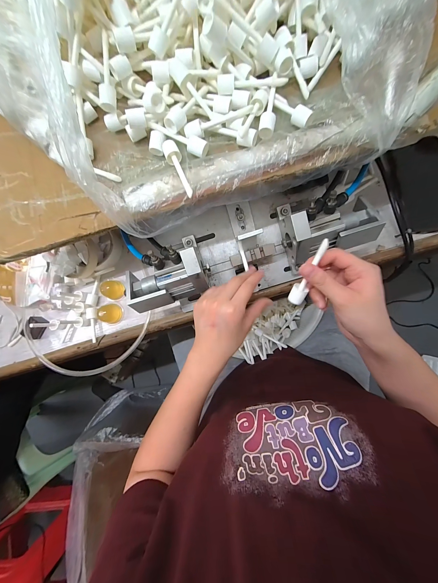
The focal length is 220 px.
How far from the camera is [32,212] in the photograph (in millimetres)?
301

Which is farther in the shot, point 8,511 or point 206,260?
point 8,511

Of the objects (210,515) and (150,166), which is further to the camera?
(150,166)

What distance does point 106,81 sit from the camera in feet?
0.865

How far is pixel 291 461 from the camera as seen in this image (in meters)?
0.208

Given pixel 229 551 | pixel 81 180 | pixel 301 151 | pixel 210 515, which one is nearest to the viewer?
pixel 229 551

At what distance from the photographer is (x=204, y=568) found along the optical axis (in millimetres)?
155

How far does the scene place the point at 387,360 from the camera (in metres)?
0.244

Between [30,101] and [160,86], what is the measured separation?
14.6 centimetres

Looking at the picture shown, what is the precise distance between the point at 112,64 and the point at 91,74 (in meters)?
0.043

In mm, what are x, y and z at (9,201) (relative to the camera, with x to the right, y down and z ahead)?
(-291, -126, 307)

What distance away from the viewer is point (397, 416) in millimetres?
239

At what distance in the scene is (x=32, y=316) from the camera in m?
0.429

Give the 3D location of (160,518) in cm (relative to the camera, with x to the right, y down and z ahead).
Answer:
(-5.1, 19.9, 19.3)

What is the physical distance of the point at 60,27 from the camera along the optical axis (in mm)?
246

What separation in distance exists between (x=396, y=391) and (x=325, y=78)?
0.388 meters

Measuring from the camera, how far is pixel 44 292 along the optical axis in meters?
0.412

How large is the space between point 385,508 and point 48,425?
1.624m

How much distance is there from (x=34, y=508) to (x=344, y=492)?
4.647 ft

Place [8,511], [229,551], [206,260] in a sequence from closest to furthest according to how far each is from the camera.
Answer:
[229,551]
[206,260]
[8,511]

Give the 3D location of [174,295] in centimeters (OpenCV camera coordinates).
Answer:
(-6.8, 0.6, 34.1)

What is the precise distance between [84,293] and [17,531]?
1329 mm
